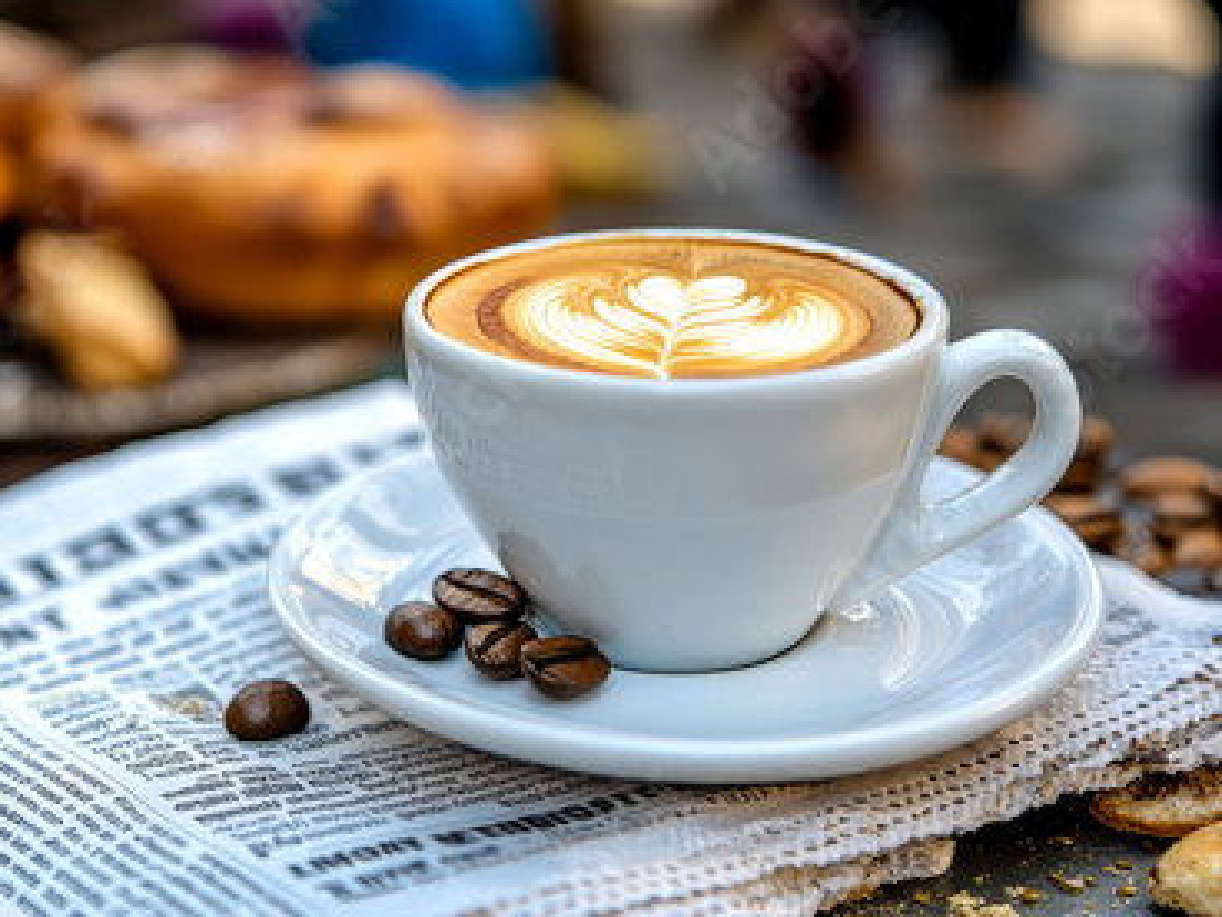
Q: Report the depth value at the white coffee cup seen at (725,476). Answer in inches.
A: 17.5 inches.
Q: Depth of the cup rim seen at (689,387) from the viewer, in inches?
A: 17.2 inches.
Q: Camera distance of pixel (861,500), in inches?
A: 18.1 inches.
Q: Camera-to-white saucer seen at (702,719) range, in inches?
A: 17.8 inches.
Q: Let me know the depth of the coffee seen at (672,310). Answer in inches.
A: 19.0 inches.
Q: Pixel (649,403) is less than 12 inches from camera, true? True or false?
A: False.
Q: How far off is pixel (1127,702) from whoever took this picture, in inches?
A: 18.7 inches.
